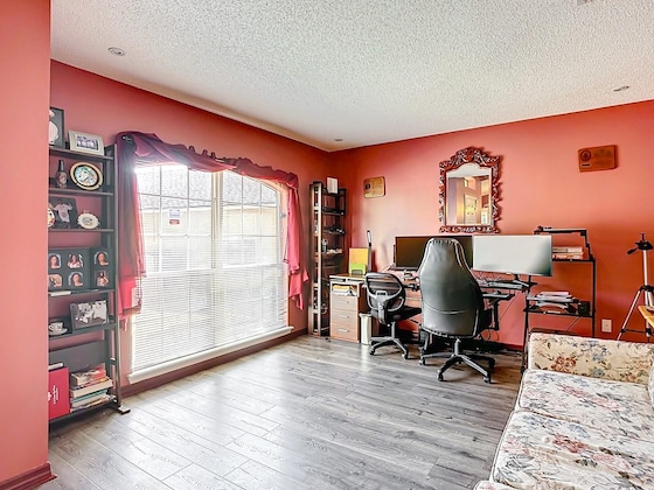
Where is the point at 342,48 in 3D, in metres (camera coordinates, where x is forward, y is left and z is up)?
(2.37, -0.11, 1.28)

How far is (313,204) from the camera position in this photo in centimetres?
479

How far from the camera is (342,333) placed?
4.48 m

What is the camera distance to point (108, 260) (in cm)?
268

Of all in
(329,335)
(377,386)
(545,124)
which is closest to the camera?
(377,386)

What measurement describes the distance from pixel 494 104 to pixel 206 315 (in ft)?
11.1

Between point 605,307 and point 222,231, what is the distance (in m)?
3.83

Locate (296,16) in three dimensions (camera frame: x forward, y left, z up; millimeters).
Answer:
(2047, 171, 1277)

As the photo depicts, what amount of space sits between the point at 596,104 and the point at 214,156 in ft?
12.0

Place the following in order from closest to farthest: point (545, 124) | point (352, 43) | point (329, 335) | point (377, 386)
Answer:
point (352, 43)
point (377, 386)
point (545, 124)
point (329, 335)

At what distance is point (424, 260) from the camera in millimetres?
3201

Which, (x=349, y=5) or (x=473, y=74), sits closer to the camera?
(x=349, y=5)

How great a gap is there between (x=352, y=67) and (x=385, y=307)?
7.48 ft

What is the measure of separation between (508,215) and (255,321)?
304 cm

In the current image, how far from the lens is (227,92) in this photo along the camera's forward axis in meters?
3.16

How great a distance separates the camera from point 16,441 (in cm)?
185

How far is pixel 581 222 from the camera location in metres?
3.56

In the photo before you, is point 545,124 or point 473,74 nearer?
point 473,74

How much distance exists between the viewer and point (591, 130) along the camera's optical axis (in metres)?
3.50

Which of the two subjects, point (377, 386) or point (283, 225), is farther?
point (283, 225)

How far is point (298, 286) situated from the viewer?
4.48 m

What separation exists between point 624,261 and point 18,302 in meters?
4.59

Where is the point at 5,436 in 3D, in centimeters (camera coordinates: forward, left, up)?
(182, 154, -92)
